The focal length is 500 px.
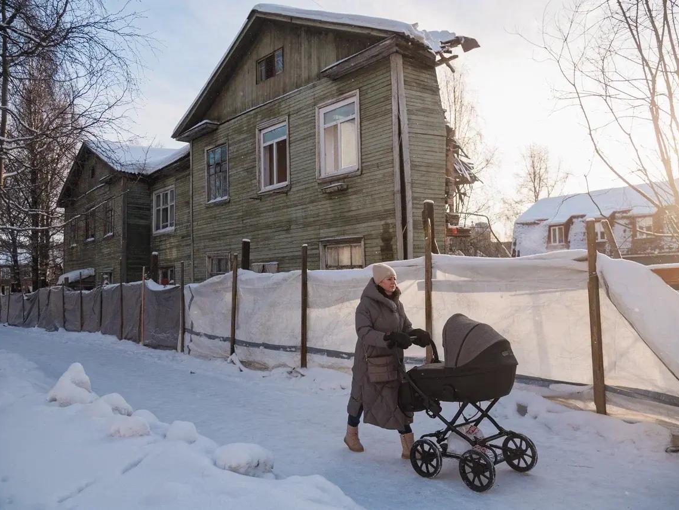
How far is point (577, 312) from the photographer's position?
5571 millimetres

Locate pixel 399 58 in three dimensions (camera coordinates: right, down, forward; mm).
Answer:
(1349, -4400, 11111)

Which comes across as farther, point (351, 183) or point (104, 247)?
point (104, 247)

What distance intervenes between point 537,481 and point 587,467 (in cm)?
61

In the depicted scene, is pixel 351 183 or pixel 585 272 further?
pixel 351 183

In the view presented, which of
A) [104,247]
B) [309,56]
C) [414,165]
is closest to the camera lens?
[414,165]

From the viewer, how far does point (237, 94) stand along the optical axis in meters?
15.7

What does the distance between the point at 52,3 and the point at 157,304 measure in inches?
334

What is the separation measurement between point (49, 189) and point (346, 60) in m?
7.29

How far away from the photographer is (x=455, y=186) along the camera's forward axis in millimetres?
13713

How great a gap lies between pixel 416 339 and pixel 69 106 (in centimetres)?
628

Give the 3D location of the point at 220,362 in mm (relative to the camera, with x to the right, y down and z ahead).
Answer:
(-2493, 2240, 10425)

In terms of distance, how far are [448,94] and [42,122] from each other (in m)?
23.2

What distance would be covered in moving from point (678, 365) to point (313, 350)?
5.47 m

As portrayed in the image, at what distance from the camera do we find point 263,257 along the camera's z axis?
566 inches

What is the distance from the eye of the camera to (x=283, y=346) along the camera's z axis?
9.04m

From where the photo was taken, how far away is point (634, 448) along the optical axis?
452cm

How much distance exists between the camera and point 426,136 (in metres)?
11.4

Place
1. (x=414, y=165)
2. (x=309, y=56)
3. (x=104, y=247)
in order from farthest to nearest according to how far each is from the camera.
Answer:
(x=104, y=247) > (x=309, y=56) > (x=414, y=165)

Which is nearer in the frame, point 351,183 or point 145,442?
point 145,442

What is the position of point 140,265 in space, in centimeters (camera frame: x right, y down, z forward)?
(-881, 45, 2204)

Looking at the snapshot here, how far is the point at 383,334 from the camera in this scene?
433cm

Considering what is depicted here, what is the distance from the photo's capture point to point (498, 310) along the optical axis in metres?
6.23
